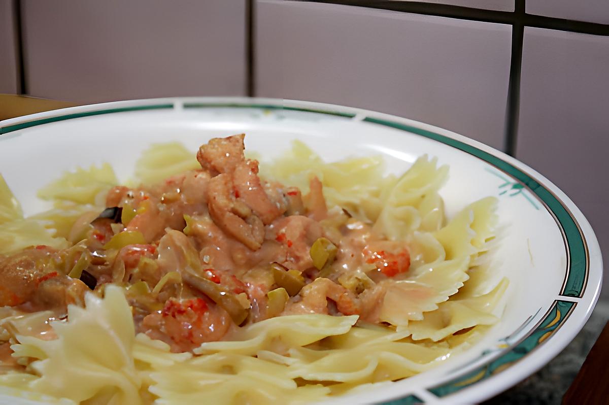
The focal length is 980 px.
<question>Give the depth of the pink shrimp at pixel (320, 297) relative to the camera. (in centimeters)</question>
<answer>34.3</answer>
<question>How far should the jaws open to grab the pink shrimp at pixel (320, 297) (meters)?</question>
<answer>0.012</answer>
